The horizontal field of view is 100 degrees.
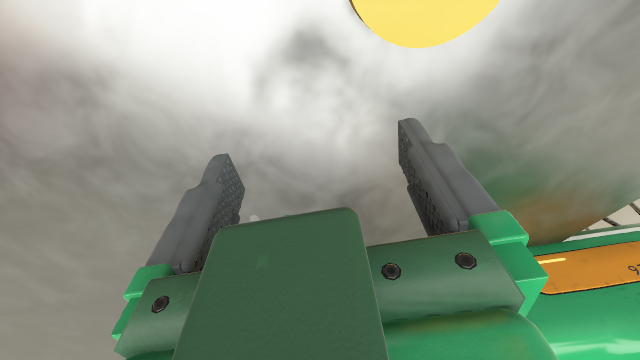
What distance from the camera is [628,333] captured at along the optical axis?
0.829 ft

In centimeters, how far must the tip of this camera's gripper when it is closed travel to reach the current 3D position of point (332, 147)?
8.2

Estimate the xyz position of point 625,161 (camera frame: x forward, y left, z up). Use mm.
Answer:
(259, -292, 18)

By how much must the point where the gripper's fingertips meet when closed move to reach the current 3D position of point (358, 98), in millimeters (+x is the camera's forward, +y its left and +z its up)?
(53, -33, 50)

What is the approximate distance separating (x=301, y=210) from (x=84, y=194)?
208 millimetres

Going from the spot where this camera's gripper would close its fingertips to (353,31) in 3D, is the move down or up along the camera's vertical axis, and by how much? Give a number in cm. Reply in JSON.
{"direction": "up", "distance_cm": 8.7}

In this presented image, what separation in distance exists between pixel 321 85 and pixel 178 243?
0.490ft

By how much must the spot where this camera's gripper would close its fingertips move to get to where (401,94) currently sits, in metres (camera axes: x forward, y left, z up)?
(0.053, -0.066, 0.053)

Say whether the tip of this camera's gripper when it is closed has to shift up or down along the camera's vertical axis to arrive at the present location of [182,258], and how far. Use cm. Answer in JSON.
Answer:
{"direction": "down", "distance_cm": 4.1}

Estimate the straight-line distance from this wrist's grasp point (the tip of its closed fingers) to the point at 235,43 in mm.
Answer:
100

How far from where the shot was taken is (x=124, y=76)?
7.66 inches

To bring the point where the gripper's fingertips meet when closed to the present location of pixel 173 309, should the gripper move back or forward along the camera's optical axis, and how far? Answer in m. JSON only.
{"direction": "back", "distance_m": 0.088}

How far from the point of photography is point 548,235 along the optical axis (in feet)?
1.061

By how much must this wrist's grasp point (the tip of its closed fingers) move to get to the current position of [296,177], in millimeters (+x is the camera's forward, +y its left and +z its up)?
(98, 20, -11)

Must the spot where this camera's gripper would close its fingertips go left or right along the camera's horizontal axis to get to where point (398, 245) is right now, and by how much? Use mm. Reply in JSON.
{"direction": "right", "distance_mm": 23}

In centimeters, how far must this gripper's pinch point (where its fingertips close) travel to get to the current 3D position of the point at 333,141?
8.0

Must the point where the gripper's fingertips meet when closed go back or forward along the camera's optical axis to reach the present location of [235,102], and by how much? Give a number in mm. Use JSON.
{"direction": "forward", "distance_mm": 52}

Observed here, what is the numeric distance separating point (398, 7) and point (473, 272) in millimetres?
155

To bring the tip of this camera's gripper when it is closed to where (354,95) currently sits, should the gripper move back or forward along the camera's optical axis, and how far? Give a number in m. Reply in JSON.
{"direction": "forward", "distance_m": 0.052}

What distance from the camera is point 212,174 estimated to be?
138 mm
